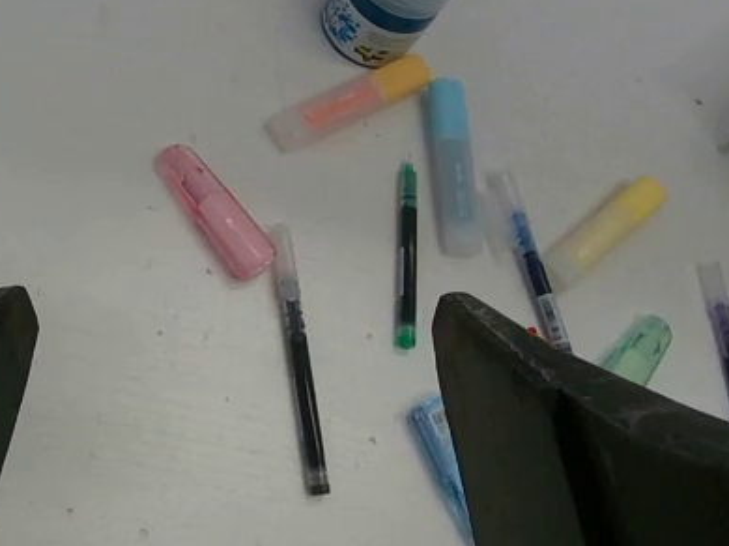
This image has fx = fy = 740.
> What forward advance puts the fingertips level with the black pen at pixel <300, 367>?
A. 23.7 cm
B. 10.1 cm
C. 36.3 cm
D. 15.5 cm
B
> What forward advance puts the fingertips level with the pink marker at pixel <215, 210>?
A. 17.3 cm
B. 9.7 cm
A
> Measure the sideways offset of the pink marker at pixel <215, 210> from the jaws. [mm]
18 mm to the left.
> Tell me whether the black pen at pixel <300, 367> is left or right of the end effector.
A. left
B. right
B
